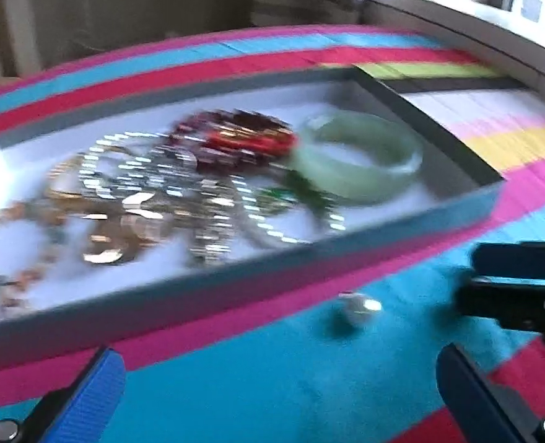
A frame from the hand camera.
closest to cam between pixel (443, 307) and pixel (488, 144)?
Answer:
pixel (443, 307)
Estimate the camera's range to pixel (46, 226).
Answer:
7.4 inches
Roughly how far is pixel (443, 307) from pixel (378, 92) in the actual scene?
Answer:
7.1 inches
What's the z-distance of pixel (6, 225) from the camera?
Answer:
7.4 inches
What's the depth of pixel (526, 273) in this frame?
Answer:
6.0 inches
What's the depth to pixel (378, 92)?
Answer:
10.8 inches
Any idea how far pixel (46, 226) is from pixel (488, 144)?
Answer:
12.8 inches
